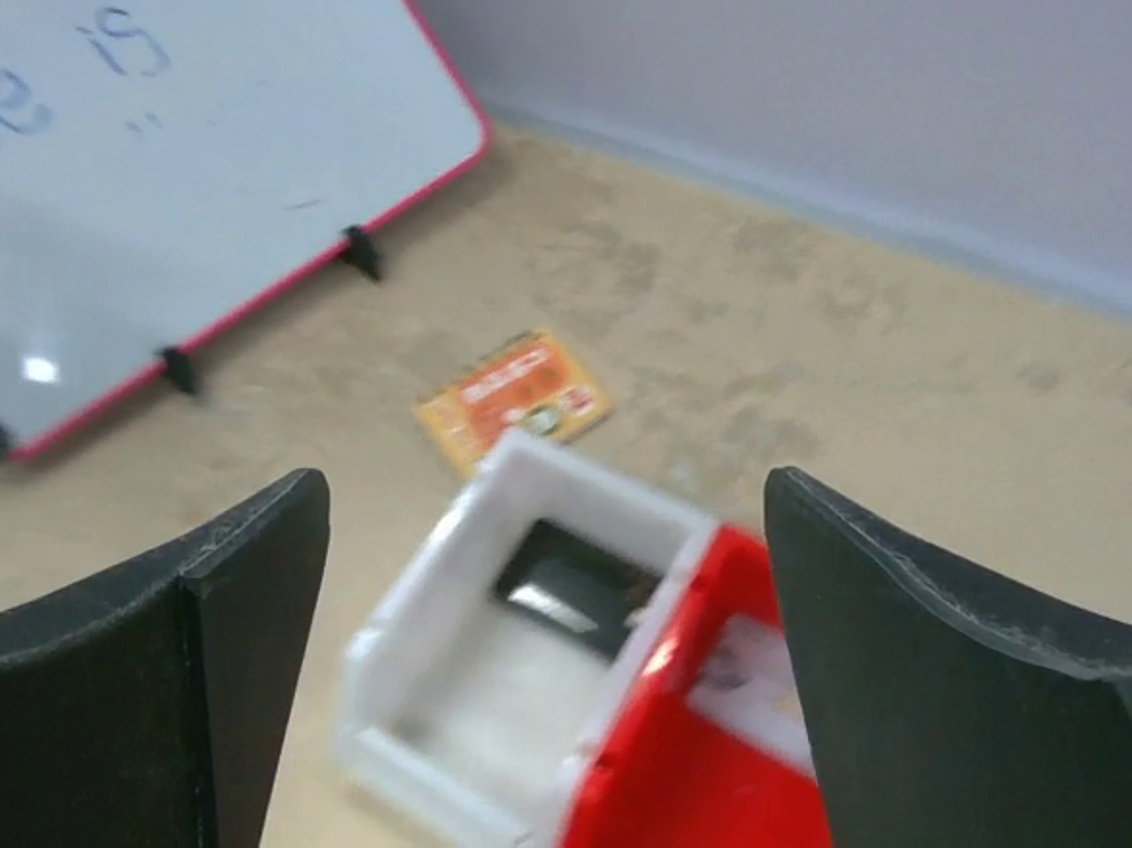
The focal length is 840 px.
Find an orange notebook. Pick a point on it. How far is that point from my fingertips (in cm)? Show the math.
Where the fingertips would meet: at (544, 484), depth ~ 15.0 cm
Orange notebook: at (529, 386), depth ~ 54.0 cm
Forward = object depth - fingertip depth = 54.0 - 15.0 = 39.0 cm
Right of the fingertips ~ -1.4 cm
Down from the fingertips ~ -2.4 cm
Straight-line distance = sqrt(forward**2 + right**2 + down**2) = sqrt(39.0**2 + (-1.4)**2 + (-2.4)**2) = 39.1 cm
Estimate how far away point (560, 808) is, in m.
0.34
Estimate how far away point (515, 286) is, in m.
0.61
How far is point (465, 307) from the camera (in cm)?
59.9
